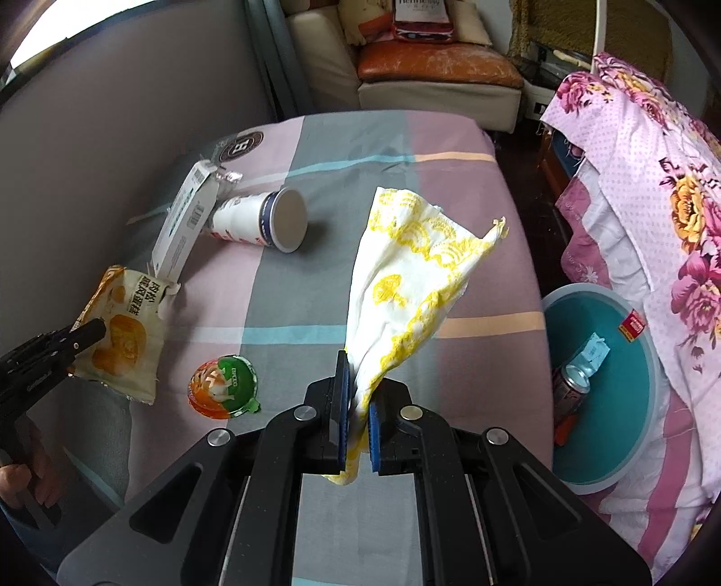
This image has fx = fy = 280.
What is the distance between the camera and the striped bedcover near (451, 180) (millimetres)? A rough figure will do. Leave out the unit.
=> 264
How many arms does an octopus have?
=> An octopus has eight arms.
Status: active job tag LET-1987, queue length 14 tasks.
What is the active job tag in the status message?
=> The active job tag is LET-1987.
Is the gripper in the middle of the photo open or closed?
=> Closed on a cloth
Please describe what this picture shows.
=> A gripper holds a yellow and white cloth over a striped cloth-covered surface with a tipped cup and food packaging on it, beside a teal bin and floral bedding.
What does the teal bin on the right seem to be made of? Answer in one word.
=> Plastic
